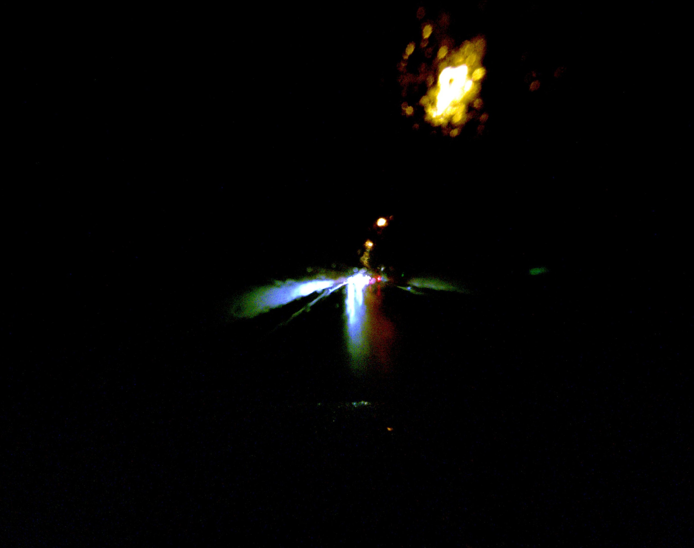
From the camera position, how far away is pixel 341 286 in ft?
119

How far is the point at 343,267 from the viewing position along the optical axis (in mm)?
57570

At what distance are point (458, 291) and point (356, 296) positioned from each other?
7.12 meters

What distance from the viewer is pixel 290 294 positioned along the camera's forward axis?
537 inches

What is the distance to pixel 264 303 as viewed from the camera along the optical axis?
9.65m

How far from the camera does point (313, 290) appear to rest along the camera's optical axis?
2137 cm

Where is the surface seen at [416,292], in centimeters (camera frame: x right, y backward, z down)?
(550, -1974, 131)

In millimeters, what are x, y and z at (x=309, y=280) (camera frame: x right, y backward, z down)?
(-3227, -20476, 269)

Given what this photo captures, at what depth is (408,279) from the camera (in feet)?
98.7

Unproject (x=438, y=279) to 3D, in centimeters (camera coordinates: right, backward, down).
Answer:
(711, -1921, 22)

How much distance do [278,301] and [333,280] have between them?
27.9 meters

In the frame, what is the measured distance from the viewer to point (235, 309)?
7.31 metres

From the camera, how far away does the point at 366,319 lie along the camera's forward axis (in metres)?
9.14

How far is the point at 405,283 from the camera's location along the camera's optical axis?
31387mm
